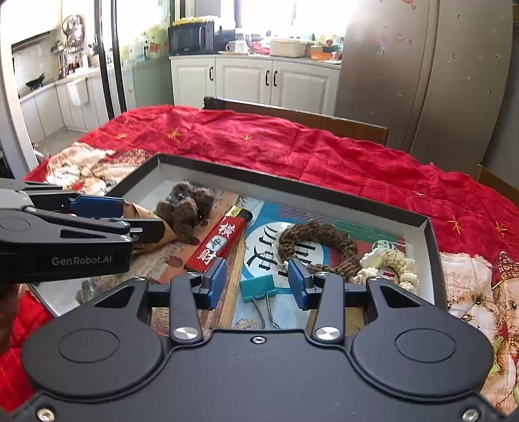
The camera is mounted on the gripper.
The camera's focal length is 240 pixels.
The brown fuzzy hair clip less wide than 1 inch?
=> no
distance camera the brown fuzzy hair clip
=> 8.1 inches
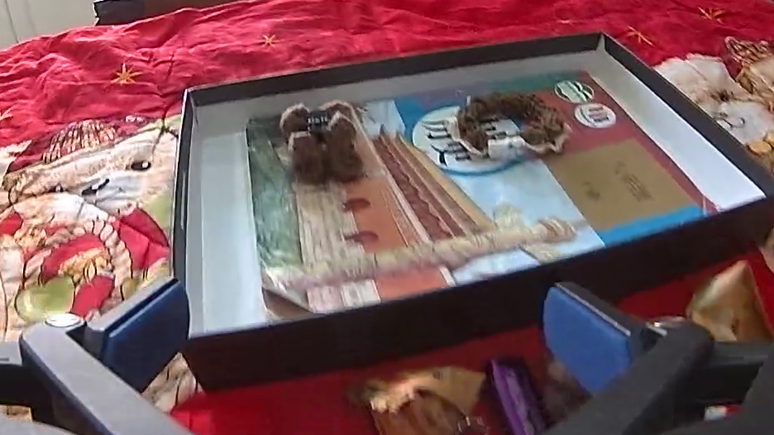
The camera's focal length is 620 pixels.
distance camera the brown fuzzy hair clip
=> 14.3 inches
